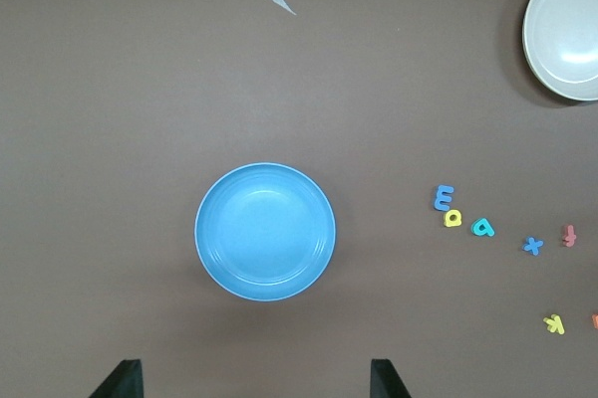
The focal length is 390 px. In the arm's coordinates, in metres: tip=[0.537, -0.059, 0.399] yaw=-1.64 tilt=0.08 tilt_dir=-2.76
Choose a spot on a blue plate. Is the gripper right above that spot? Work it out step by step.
Blue plate: pixel (264, 223)
Where the gripper would land: (265, 221)
Error right in the picture: about -0.002 m
Error up in the picture: about -0.002 m
Picture right, in the arm's axes = (cos(yaw), sin(yaw)) = (cos(-1.64), sin(-1.64)) = (-0.069, -0.998)
Picture up, in the arm's axes = (-sin(yaw), cos(yaw)) = (0.998, -0.069)
Move = error right * picture right + error up * picture up = -0.002 * (-0.069, -0.998) + (-0.002) * (0.998, -0.069) = (-0.002, 0.002) m
New position = tip + move = (0.537, -0.059) + (-0.002, 0.002) = (0.535, -0.057) m
Length of the move = sqrt((-0.002)^2 + 0.002^2) = 0.003 m
Lined up (within 0.02 m)? 0.003 < 0.02, so yes
